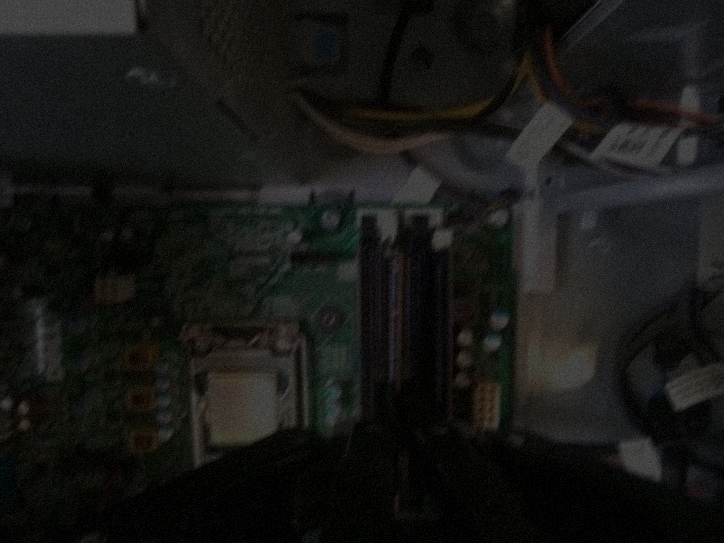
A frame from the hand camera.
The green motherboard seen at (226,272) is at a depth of 0.193 metres.
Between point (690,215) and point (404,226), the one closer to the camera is point (404,226).
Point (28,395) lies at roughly 0.196 metres from the camera.
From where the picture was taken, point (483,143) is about 0.201 metres away.
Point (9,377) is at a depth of 0.195 metres.
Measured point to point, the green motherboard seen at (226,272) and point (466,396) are 0.116 metres apart.
